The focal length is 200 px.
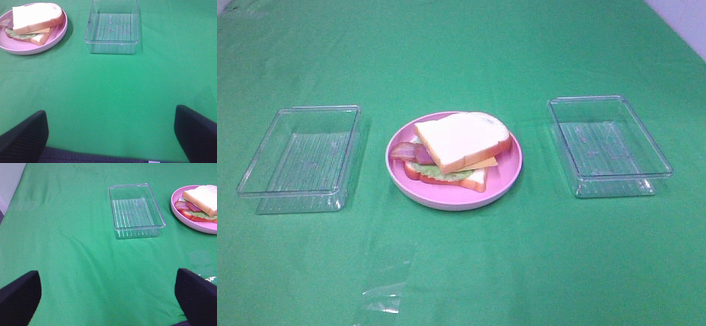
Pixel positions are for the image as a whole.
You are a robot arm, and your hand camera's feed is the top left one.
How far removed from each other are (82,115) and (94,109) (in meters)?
0.025

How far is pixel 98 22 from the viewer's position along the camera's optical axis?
564mm

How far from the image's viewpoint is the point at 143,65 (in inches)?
18.17

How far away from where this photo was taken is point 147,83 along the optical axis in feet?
1.421

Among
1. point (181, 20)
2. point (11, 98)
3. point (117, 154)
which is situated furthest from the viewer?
point (181, 20)

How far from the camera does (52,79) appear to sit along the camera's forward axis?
0.448m

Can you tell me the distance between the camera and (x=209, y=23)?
0.544 m

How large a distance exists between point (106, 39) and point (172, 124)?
0.866ft

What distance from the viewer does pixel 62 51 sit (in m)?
0.497

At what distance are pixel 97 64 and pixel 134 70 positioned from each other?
8.7 cm

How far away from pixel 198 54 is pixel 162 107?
0.569ft

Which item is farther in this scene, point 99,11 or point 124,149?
point 99,11

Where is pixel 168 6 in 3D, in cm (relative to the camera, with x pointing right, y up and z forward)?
(17.6, 22.1, 59.7)

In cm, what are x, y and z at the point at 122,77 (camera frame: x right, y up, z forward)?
(3.3, 1.1, 44.4)

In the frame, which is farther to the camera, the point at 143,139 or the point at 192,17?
the point at 192,17

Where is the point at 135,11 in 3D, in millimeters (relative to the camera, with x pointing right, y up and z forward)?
(81, 207, 593)

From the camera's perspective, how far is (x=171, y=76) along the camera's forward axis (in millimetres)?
443

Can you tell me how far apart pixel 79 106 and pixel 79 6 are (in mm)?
340

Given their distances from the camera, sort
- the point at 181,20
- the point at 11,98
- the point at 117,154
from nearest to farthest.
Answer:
the point at 117,154, the point at 11,98, the point at 181,20

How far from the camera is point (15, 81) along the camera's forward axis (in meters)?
0.449

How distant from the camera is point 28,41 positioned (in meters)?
0.509

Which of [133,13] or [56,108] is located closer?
[56,108]

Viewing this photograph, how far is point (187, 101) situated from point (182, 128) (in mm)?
313
